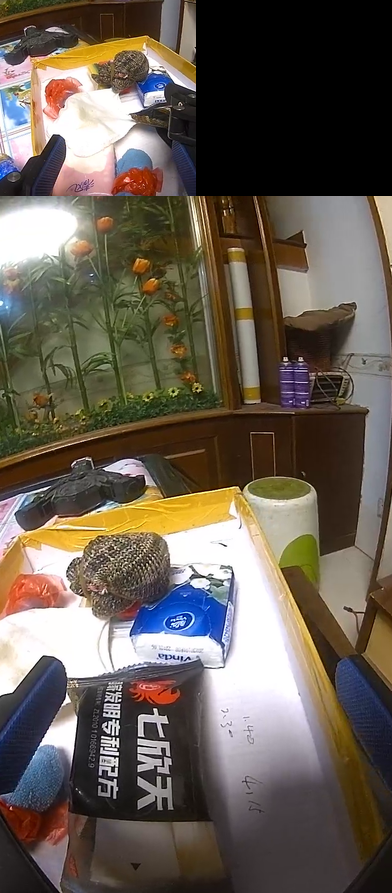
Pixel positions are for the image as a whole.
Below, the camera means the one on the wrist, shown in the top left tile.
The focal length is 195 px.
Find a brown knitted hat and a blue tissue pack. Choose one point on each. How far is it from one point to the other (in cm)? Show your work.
Brown knitted hat: pixel (125, 68), depth ≈ 24.6 cm
Blue tissue pack: pixel (155, 89), depth ≈ 25.4 cm
Difference in the image plane ≈ 4.8 cm
Depth difference = 25.4 - 24.6 = 0.8 cm
Straight-line distance = sqrt(difference in the image plane^2 + depth difference^2) = sqrt(4.8^2 + 0.8^2) = 4.9 cm
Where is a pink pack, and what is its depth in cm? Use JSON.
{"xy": [84, 178], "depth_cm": 15.3}
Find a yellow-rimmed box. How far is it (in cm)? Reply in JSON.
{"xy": [96, 56], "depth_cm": 35.9}
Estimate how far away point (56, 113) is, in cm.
24.9
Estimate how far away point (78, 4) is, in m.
1.269
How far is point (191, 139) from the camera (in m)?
0.100
